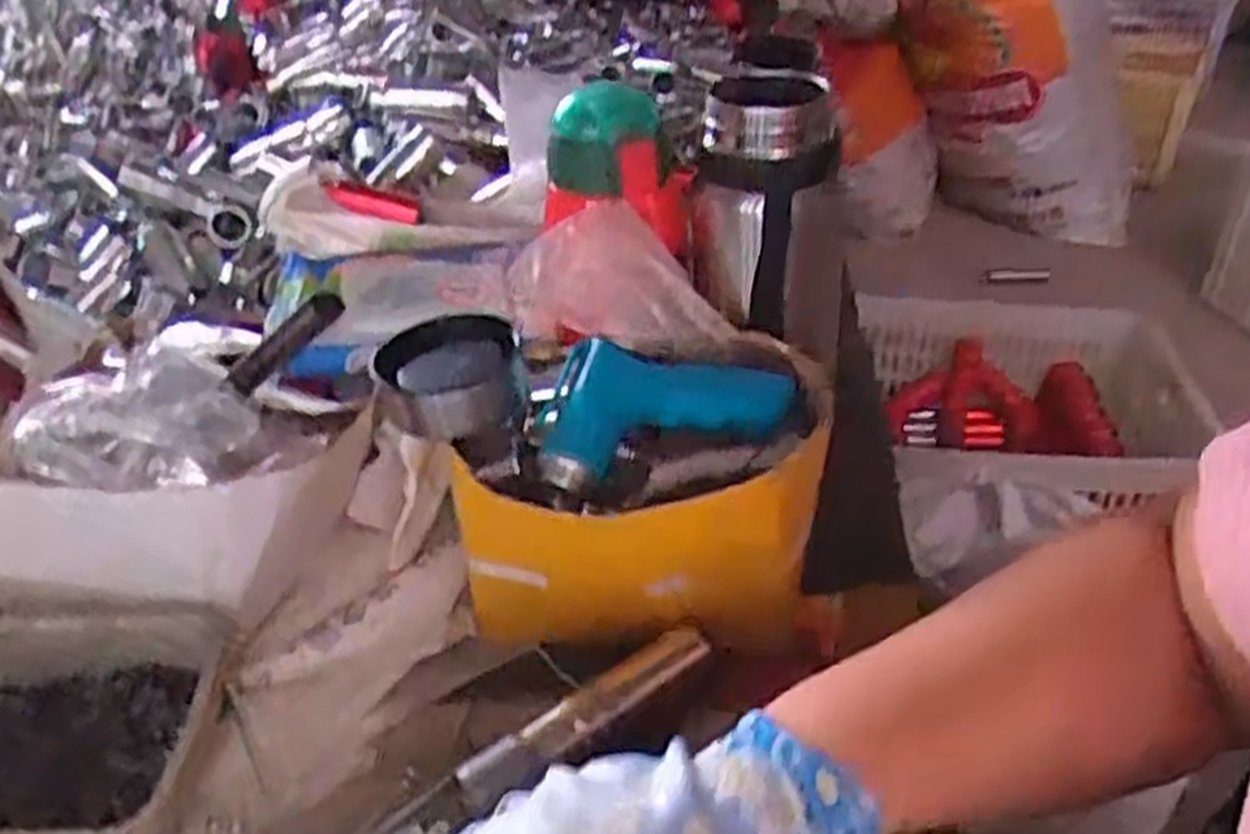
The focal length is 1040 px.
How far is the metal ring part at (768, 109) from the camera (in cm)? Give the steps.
Edge pixels: (702, 115), (835, 115)
Actual size ≈ 6.8 cm
Apparent size = 835 − 702 = 133 px
Distance from the camera = focal length × actual size / apparent size = 1040 × 6.8 / 133 = 53.2 cm
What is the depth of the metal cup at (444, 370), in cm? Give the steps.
Edge pixels: (371, 377), (518, 377)
Actual size ≈ 6.8 cm
Apparent size = 518 − 371 = 147 px
Distance from the camera = focal length × actual size / apparent size = 1040 × 6.8 / 147 = 48.1 cm
